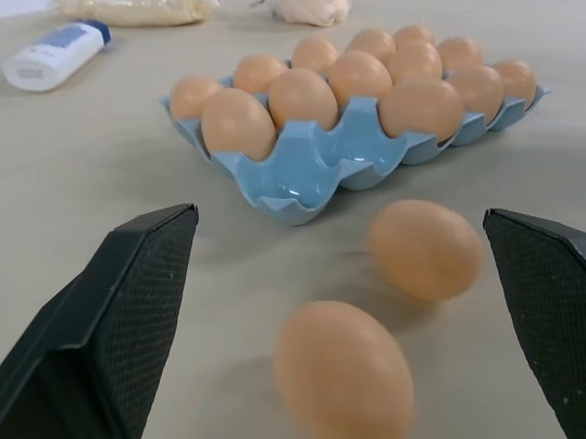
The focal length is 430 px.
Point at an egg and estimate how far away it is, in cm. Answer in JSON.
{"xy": [341, 374], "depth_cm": 11.9}
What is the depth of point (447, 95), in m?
0.240
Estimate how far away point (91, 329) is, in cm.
5.8
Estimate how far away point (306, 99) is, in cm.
24.5
